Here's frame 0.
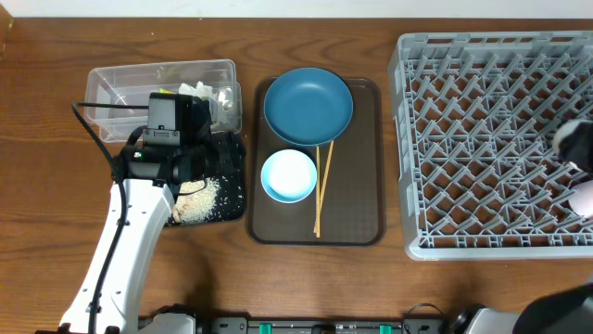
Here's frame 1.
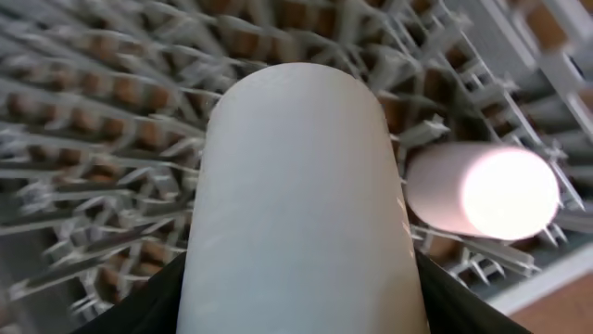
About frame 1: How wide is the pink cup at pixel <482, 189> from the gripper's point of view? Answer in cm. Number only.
5.9
